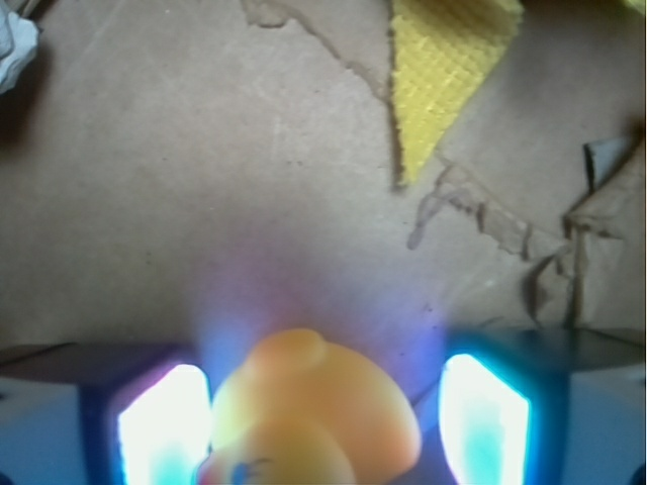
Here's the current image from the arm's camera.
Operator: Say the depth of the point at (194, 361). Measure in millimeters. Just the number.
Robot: 62
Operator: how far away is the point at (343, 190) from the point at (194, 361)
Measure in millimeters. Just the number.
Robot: 42
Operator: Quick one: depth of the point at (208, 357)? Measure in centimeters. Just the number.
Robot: 6.2
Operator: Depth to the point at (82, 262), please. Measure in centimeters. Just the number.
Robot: 6.0
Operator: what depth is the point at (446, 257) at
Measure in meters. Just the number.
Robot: 0.061
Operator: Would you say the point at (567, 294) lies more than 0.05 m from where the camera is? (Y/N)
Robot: Y
